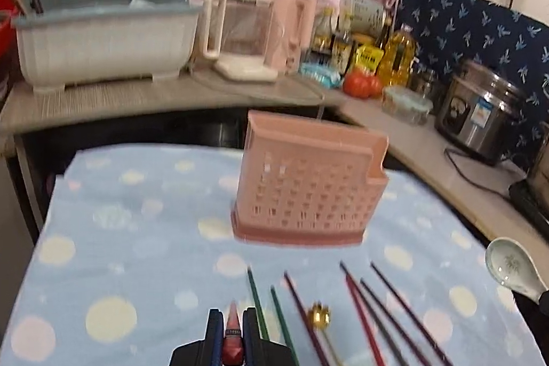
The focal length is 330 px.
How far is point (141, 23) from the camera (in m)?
0.536
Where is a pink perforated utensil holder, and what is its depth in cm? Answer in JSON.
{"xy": [312, 183], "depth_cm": 36.0}
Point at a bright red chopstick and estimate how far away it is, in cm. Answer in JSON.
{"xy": [372, 342], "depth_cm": 31.4}
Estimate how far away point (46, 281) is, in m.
0.313
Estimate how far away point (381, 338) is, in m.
0.322
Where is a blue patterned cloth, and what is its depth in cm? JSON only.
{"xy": [135, 255], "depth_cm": 36.4}
